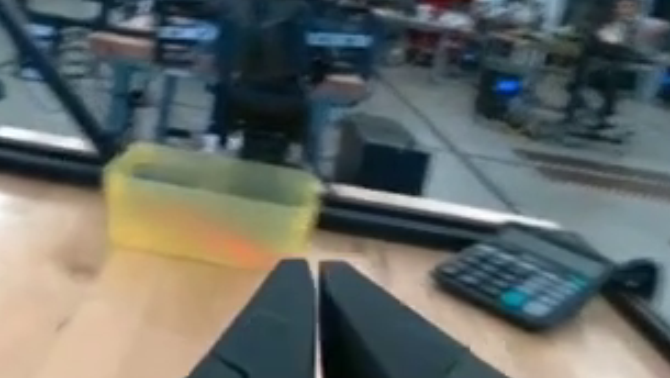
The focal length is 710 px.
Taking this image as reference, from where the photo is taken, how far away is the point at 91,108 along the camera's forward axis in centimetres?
71.4

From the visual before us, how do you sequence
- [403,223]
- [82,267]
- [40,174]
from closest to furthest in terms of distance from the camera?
[82,267]
[40,174]
[403,223]

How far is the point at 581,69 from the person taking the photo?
5069 millimetres

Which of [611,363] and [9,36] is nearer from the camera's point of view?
[611,363]

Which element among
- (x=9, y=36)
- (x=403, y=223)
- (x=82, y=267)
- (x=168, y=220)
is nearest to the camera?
(x=82, y=267)

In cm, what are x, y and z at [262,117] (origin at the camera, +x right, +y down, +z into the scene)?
(-7.6, -7.3, 72.2)

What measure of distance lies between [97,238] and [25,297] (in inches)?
5.19

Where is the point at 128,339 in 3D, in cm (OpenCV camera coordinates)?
(-13.9, 10.1, 46.8)

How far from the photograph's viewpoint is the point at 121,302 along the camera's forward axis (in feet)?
1.691

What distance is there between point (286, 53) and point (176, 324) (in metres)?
0.228

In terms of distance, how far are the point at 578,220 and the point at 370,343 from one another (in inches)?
172.51

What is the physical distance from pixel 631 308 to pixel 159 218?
0.448m

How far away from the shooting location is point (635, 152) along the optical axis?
5157mm

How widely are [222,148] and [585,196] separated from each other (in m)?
4.343

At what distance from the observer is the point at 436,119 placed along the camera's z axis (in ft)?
16.175

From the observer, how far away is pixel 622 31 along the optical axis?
4.993 metres

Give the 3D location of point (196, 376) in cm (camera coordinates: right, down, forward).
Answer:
(-1.3, 1.8, 6.7)

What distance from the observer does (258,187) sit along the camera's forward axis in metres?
0.694

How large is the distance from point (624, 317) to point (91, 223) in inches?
19.98

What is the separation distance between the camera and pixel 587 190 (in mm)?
4787

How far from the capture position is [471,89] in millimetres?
5109

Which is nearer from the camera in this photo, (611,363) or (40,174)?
(611,363)
